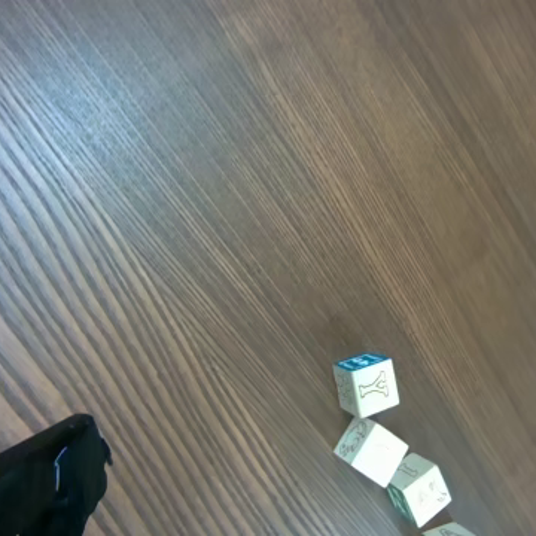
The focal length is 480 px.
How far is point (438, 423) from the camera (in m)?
0.357
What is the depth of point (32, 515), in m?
0.077
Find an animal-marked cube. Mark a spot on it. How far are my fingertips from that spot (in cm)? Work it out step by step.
Where the fingertips would meet: pixel (333, 440), depth ~ 9.5 cm
Animal-marked cube: pixel (365, 380), depth ~ 29.8 cm
Forward = object depth - fingertip depth = 29.8 - 9.5 = 20.3 cm
Right of the fingertips ~ 1.7 cm
Down from the fingertips ~ 3.5 cm
Distance = sqrt(forward**2 + right**2 + down**2) = sqrt(20.3**2 + 1.7**2 + 3.5**2) = 20.7 cm
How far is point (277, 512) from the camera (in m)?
0.302
